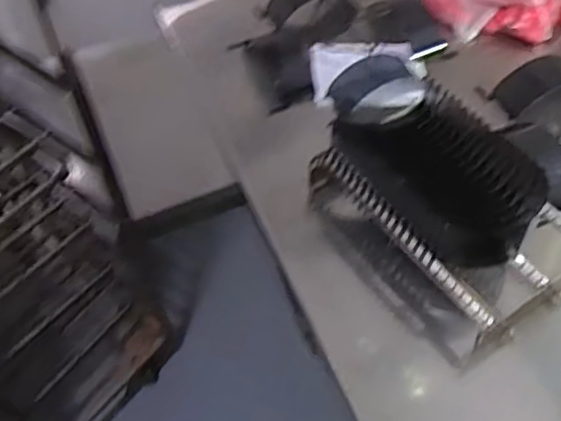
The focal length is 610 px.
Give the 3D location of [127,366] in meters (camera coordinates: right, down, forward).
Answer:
(-0.356, 0.364, 1.435)

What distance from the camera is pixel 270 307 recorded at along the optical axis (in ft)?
4.43

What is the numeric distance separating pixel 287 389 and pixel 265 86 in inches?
25.27

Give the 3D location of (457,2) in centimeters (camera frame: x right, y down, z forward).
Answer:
(30.6, -36.0, 104.5)

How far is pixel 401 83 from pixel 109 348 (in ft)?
3.12

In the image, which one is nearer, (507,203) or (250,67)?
(507,203)

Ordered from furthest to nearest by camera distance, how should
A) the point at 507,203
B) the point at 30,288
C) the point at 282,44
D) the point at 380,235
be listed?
1. the point at 30,288
2. the point at 282,44
3. the point at 380,235
4. the point at 507,203

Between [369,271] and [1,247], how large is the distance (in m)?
0.66

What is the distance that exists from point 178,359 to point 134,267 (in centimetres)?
25.6

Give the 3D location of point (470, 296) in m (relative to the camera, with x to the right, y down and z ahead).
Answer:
(0.206, 0.093, 0.652)

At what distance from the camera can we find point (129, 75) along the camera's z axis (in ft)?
4.71

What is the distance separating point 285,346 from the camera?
131.3 cm

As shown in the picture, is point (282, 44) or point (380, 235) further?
point (282, 44)

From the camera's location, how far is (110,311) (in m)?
1.42

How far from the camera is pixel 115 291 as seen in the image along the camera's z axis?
56.89 inches

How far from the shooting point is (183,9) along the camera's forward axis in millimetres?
1566

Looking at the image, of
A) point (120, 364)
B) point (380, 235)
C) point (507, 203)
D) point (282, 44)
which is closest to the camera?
point (507, 203)

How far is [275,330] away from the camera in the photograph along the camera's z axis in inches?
53.88

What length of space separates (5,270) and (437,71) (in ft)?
2.73

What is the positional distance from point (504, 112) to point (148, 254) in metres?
0.98

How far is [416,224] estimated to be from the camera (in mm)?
697

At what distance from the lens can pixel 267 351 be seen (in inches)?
55.58

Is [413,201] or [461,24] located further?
[461,24]
